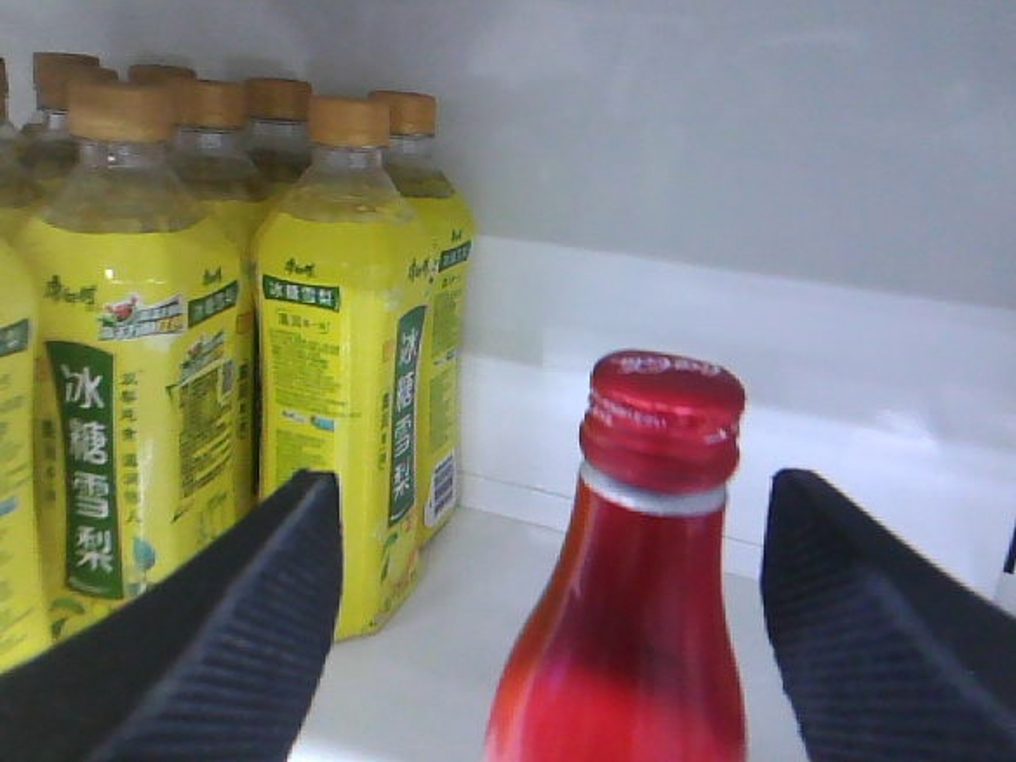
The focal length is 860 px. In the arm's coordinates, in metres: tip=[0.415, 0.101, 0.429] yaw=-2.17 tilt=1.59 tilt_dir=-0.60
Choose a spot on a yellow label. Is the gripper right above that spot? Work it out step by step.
Yellow label: pixel (341, 287)
Going straight down, the gripper lands at: (529, 736)
Gap right in the image ≈ -0.071 m
Gap up in the image ≈ 0.190 m
Image right, in the arm's axes = (cos(yaw), sin(yaw)) = (cos(-2.17), sin(-2.17)) = (-0.564, -0.826)
Image up, in the arm's axes = (-sin(yaw), cos(yaw)) = (0.826, -0.564)
Move = gap right * image right + gap up * image up = -0.071 * (-0.564, -0.826) + 0.190 * (0.826, -0.564) = (0.197, -0.049) m
Goal = tip + move = (0.415, 0.101) + (0.197, -0.049) = (0.612, 0.052) m
Distance to move = sqrt(0.197^2 + (-0.049)^2) = 0.203 m
Lined up (within 0.02 m)? 0.203 >= 0.02, so no
